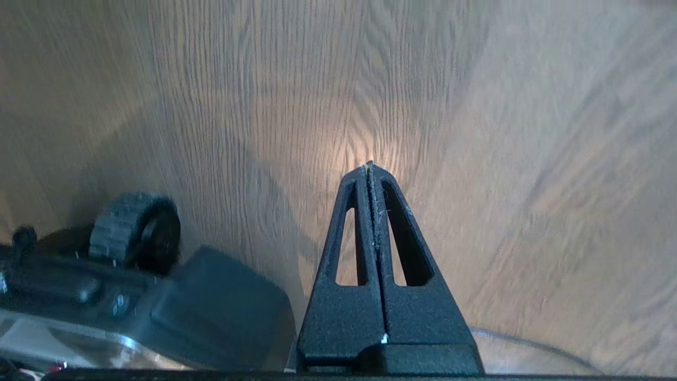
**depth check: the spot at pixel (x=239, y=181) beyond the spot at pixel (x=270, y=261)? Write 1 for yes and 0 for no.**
0

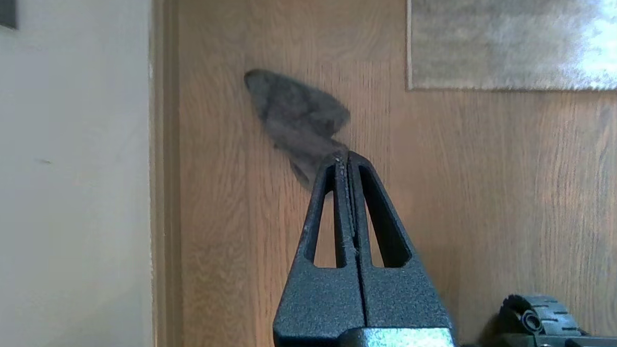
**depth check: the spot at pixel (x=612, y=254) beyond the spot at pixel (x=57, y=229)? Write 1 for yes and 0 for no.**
1

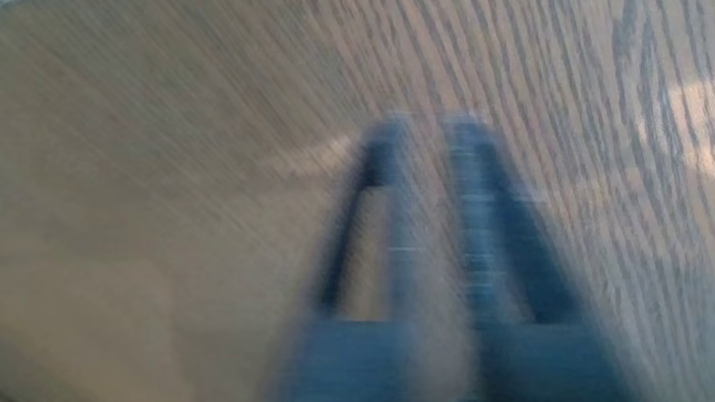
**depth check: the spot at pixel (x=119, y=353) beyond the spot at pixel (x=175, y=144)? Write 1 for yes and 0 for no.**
1

